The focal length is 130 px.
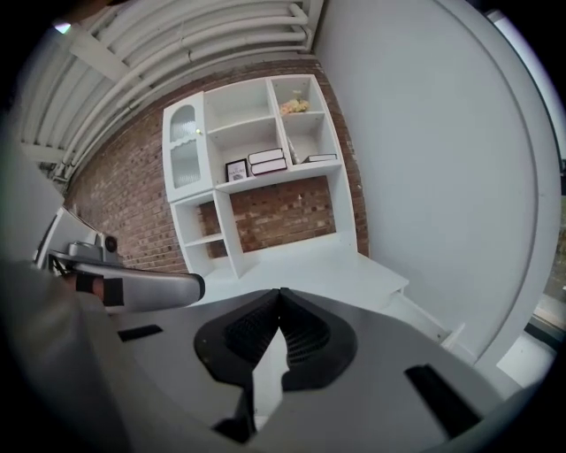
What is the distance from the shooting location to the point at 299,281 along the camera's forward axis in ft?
1.945

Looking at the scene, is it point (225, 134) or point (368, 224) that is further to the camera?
point (368, 224)

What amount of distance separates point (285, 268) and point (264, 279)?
136mm

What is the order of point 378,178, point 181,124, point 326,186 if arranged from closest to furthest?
1. point 181,124
2. point 378,178
3. point 326,186

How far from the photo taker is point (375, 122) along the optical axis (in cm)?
61.0

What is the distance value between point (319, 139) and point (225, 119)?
2.289ft

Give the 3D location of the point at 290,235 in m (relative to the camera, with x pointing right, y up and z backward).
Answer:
(0.058, -0.077, -1.001)

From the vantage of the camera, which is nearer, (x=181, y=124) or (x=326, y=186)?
(x=181, y=124)

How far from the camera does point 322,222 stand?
998mm

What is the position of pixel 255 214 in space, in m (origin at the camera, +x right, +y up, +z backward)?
(-0.203, 0.081, -0.968)

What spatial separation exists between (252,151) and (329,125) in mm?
518

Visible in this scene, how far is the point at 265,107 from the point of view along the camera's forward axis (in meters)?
0.794

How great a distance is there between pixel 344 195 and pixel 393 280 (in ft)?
1.647

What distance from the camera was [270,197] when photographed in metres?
0.956

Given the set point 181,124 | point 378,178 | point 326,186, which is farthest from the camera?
point 326,186

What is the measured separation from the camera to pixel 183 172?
600 mm

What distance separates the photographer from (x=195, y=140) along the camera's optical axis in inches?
22.78

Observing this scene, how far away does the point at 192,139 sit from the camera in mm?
576

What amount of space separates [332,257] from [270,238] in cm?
47.1

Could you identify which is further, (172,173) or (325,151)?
(325,151)

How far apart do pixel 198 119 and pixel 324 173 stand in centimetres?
84.4

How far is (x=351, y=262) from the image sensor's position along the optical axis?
2.089 ft

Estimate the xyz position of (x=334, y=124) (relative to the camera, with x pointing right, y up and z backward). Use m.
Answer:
(0.424, 0.827, -0.899)
